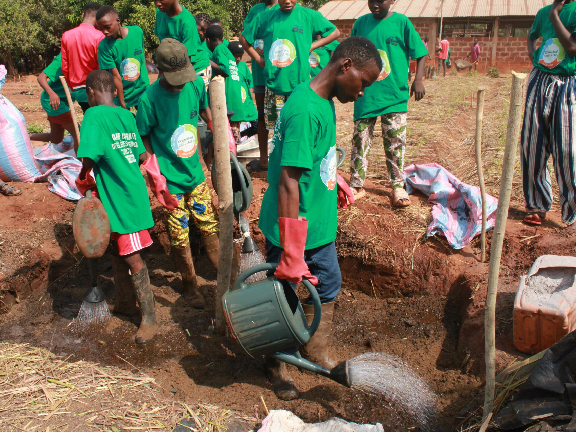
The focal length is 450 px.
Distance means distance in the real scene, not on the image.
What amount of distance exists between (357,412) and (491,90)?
12.2 meters

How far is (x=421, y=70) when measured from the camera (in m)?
3.98

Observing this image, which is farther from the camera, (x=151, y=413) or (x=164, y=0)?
(x=164, y=0)

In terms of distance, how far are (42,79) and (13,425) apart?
3679mm

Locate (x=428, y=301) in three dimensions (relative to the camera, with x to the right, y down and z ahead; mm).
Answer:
(1140, 694, 3657)

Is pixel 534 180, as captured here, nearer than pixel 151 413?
No

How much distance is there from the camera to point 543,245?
3.40 metres

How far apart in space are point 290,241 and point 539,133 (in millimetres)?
2668

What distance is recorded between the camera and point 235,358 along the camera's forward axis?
3.11 m

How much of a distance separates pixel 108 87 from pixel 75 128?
45.3 inches

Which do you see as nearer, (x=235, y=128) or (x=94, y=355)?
(x=94, y=355)

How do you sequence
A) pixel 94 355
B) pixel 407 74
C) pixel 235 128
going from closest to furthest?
pixel 94 355 → pixel 407 74 → pixel 235 128

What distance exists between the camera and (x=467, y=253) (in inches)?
146

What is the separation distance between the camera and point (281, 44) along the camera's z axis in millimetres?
4133

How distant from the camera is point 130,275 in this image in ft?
11.2

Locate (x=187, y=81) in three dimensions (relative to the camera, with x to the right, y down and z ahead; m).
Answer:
(-0.71, -0.95, 3.17)

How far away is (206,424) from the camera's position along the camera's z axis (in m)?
2.25

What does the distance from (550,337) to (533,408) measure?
0.70 meters

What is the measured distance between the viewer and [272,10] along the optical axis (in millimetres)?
4223

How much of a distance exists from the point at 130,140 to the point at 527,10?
18773 millimetres

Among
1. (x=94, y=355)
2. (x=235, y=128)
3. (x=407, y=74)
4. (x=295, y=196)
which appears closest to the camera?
(x=295, y=196)

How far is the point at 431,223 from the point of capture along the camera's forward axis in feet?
12.7

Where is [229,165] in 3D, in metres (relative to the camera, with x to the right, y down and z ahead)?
(-0.35, -0.30, 2.66)
